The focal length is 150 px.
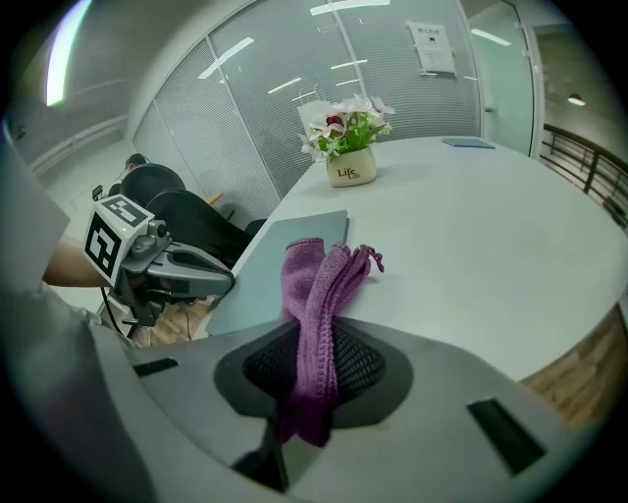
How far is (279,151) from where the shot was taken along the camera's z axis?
1337 mm

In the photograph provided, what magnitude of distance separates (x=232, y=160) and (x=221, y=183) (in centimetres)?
37.0

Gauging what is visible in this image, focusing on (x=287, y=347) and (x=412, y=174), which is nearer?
(x=287, y=347)

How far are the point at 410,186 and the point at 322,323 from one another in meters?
0.31

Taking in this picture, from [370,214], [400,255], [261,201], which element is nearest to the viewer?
[400,255]

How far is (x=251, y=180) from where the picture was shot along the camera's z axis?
5.146ft

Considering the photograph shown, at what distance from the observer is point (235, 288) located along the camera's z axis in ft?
0.61

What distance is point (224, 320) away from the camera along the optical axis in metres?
0.15

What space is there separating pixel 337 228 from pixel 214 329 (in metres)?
0.21

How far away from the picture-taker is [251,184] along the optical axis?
63.18 inches

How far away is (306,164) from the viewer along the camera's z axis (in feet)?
4.59

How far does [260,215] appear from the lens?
1893 millimetres

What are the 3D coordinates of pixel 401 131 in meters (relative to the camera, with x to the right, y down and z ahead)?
(0.757, -1.017, 0.999)

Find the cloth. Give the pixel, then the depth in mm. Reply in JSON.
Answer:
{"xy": [321, 280], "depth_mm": 104}

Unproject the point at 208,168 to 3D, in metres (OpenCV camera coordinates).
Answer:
(-1.360, -0.992, 1.511)

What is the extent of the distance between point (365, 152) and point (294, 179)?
54.18 inches

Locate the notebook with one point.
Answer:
(284, 247)

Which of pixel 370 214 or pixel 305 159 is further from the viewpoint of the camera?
pixel 305 159

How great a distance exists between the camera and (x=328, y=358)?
8.4 cm
